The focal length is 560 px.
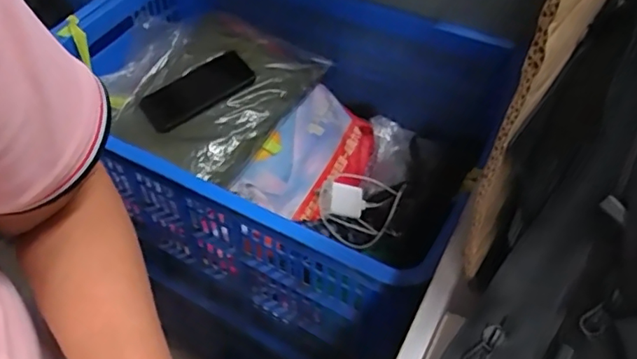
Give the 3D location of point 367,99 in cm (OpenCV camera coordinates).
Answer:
(7.8, -13.0, 91.9)

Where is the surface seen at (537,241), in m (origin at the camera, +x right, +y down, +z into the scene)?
(0.110, 0.031, 0.296)

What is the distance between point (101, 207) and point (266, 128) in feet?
1.527

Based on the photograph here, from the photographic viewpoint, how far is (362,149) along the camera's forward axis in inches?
35.73

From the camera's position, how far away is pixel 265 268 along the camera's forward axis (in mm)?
661

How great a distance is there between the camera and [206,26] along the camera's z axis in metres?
0.921

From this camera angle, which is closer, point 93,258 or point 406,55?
point 93,258

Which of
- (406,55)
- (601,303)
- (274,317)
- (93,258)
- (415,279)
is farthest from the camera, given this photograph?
(406,55)

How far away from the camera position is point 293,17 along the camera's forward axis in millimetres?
888

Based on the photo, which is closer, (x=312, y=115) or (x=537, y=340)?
(x=537, y=340)

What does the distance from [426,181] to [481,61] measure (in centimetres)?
18.1

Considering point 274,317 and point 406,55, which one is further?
point 406,55

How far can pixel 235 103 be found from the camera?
0.811m

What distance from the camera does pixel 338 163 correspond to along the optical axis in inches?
33.72

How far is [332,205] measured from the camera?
0.807m

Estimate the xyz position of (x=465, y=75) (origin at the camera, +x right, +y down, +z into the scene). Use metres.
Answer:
(0.206, -0.148, 0.820)

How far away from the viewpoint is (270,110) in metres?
0.824

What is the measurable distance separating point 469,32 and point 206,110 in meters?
0.378

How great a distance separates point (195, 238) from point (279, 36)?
37.5 cm

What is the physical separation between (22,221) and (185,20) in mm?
648

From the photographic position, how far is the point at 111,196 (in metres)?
0.387

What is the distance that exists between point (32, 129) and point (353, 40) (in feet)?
2.135

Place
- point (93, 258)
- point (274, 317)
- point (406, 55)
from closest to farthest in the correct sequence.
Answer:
point (93, 258), point (274, 317), point (406, 55)
